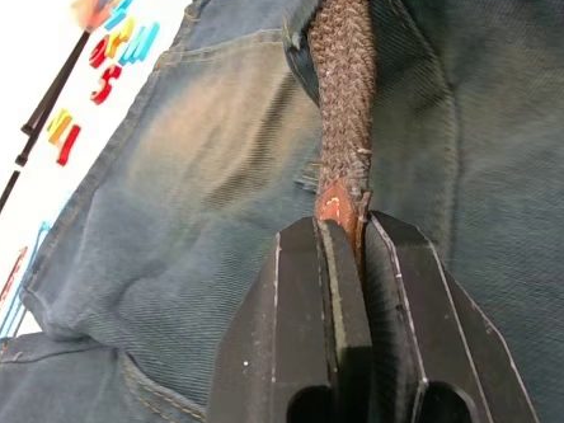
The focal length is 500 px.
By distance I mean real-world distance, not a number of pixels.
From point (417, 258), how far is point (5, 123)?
0.587 m

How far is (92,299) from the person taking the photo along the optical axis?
0.252 meters

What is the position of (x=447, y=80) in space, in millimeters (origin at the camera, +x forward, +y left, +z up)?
(139, -47, 38)

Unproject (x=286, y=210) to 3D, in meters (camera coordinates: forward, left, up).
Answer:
(0.186, -0.002, 0.001)

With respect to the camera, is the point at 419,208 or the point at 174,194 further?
the point at 174,194

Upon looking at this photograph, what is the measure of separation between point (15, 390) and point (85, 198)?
127 millimetres

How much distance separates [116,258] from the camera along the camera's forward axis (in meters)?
0.261

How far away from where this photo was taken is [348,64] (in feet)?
0.382

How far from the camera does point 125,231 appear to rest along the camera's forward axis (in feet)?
0.901

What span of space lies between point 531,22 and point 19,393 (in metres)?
0.296

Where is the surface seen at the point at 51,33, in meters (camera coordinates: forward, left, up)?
(0.607, 0.275, 0.212)

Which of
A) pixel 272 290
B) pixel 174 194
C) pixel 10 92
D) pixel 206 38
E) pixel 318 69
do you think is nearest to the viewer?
pixel 272 290

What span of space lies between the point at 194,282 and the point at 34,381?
13.4cm

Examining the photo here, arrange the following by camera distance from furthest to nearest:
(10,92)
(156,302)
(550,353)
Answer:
(10,92) > (156,302) > (550,353)

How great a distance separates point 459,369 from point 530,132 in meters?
0.078

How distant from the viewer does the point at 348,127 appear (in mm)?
108

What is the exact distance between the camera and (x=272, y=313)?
2.51 inches

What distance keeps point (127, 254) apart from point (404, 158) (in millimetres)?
165

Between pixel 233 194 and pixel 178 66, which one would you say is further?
pixel 178 66

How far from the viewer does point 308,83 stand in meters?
0.143

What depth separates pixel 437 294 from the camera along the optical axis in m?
0.066

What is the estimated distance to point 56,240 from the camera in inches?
13.64

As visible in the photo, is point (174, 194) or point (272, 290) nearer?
point (272, 290)
